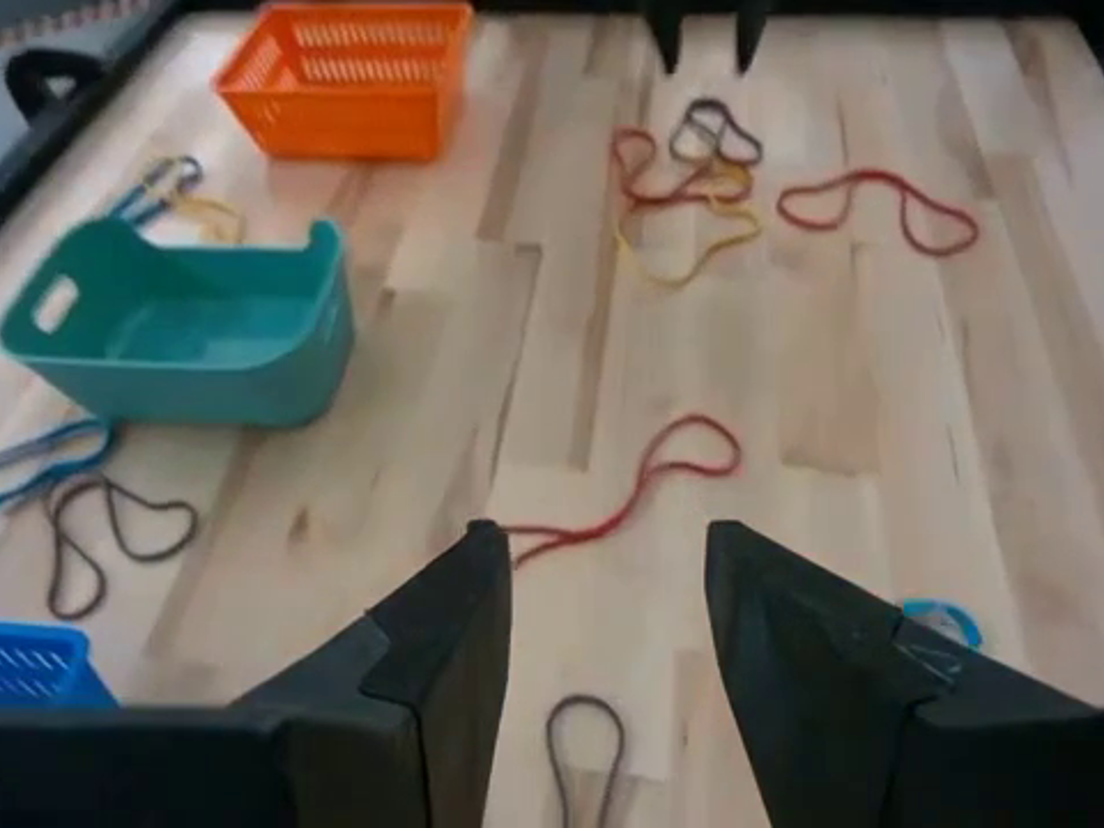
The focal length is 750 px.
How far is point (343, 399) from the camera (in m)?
0.383
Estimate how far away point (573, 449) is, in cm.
35.5
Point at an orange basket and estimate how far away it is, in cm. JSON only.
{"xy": [339, 95], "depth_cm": 45.8}
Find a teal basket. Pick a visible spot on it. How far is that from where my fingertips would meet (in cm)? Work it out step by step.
Where the fingertips would meet: at (611, 551), depth ≈ 11.0 cm
Teal basket: at (175, 334), depth ≈ 41.1 cm
Forward = object depth - fingertip depth = 41.1 - 11.0 = 30.1 cm
Right of the fingertips ≈ -21.3 cm
Down from the fingertips ≈ -6.7 cm
Total distance = sqrt(forward^2 + right^2 + down^2) = sqrt(30.1^2 + (-21.3)^2 + (-6.7)^2) = 37.5 cm
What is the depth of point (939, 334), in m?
0.383
